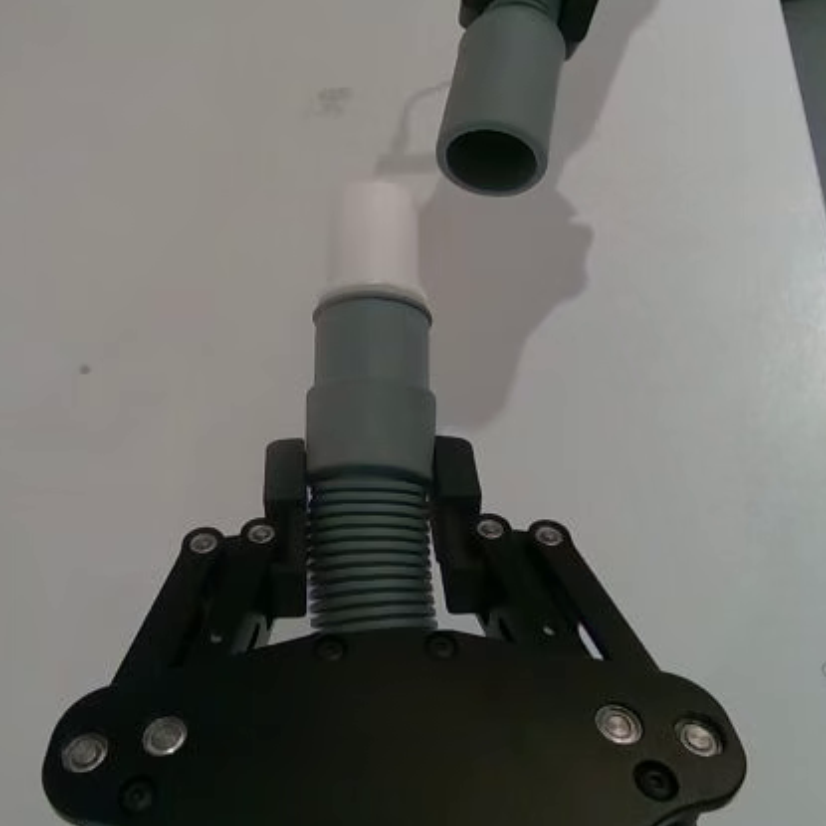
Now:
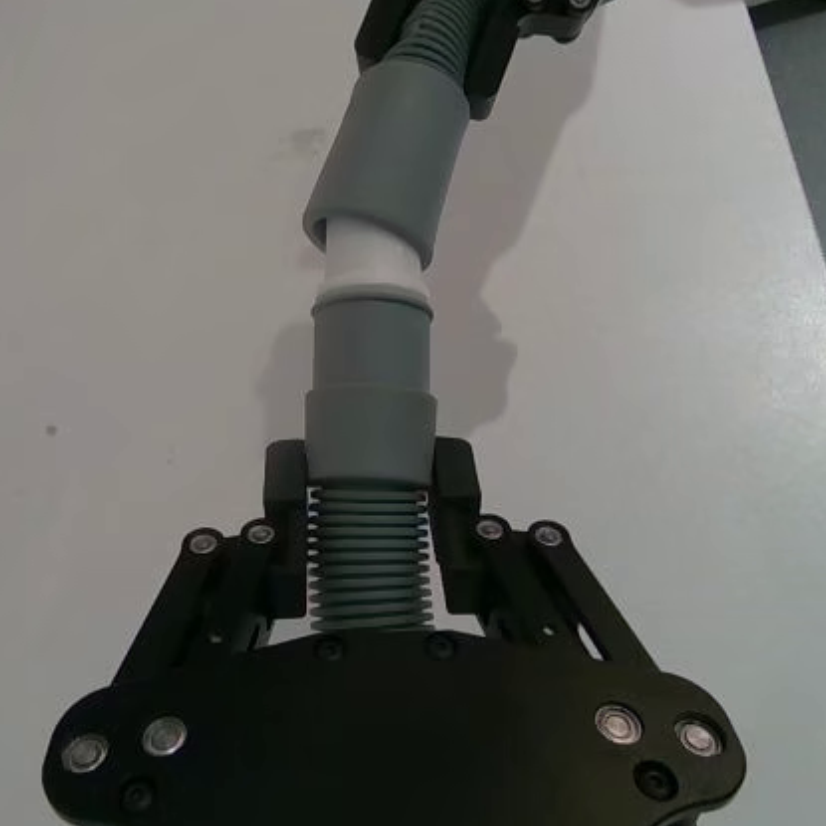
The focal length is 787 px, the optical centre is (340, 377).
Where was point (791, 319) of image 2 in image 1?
[799, 289]
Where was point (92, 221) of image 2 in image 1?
[130, 178]
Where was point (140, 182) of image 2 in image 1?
[176, 140]
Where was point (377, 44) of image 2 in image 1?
moved
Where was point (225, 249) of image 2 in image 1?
[255, 207]
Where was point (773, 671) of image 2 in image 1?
[751, 622]
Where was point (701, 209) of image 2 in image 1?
[719, 179]
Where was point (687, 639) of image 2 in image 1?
[672, 589]
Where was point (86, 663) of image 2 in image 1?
[113, 587]
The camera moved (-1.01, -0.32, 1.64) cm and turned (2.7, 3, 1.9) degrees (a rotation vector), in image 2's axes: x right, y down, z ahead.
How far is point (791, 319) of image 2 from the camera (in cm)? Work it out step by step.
In image 1: (799, 289)
Lens distortion: small
Without the rotation = (799, 289) rotated by (-2.7, -3, -1.9) degrees = (741, 314)
Shift in x = 741 − 791 = -50 px
Pixels from centre = 741 − 340 = 401 px
Depth = (focal length × move right − pixels from centre × move ahead) / shift = (787 × (-1.01) − 401 × 1.64) / (-50) = (-794.87 − 657.64) / (-50) = -1452.51 / (-50) = 29.1 cm
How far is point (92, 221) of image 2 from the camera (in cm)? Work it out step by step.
In image 1: (130, 178)
Lens distortion: small
Without the rotation = (130, 178) rotated by (-2.7, -3, -1.9) degrees = (82, 222)
Shift in x = 82 − 92 = -10 px
Pixels from centre = 82 − 340 = -258 px
Depth = (focal length × move right − pixels from centre × move ahead) / shift = (787 × (-1.01) − (-258) × 1.64) / (-10) = (-794.87 − (-423.12)) / (-10) = -371.75 / (-10) = 37.2 cm
